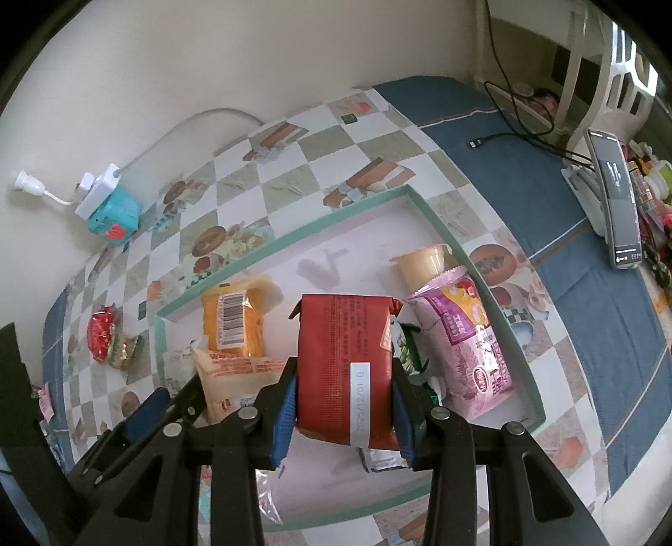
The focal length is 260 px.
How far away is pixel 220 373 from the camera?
0.448ft

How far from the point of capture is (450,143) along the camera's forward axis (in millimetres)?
260

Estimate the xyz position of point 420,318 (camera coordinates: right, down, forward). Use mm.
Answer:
(52, 15, 161)

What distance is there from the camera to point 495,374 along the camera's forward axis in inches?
5.46

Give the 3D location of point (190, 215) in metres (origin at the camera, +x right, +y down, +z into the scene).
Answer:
(-0.209, -0.113, 0.306)

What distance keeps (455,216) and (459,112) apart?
0.695 ft

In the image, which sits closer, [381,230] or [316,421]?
[316,421]

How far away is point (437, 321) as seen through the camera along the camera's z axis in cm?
15.2

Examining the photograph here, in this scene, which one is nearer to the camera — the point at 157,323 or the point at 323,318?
the point at 323,318

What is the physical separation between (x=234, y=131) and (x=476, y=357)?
45.6cm

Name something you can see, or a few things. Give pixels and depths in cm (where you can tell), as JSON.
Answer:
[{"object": "red packet", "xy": [345, 361], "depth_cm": 10.5}, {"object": "orange cake packet", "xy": [233, 319], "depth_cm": 18.3}, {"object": "teal toy box", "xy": [114, 216]}, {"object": "stand", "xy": [586, 198]}, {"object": "pink bag", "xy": [466, 336], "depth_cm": 14.5}, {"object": "white chair", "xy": [609, 76]}]

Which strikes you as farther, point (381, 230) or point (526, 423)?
point (381, 230)

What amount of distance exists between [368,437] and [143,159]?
0.495 metres

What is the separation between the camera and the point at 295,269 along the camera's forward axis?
23.5 cm

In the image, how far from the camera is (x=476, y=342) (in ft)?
0.470

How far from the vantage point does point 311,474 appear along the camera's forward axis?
0.169 meters

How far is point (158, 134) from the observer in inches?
10.88

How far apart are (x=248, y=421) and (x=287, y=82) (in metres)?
0.448
